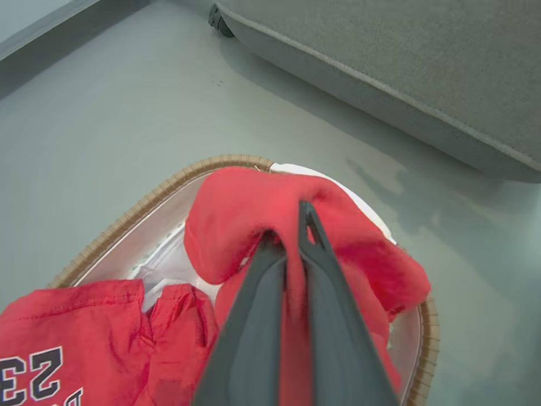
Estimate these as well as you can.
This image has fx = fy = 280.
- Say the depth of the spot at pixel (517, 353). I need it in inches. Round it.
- 12 in
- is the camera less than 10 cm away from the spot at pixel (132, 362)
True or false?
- false
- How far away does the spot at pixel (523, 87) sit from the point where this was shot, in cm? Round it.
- 23 cm
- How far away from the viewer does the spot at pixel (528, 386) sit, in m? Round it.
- 0.30 m
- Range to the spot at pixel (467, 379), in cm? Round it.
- 30 cm
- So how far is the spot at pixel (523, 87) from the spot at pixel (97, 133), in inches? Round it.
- 21 in
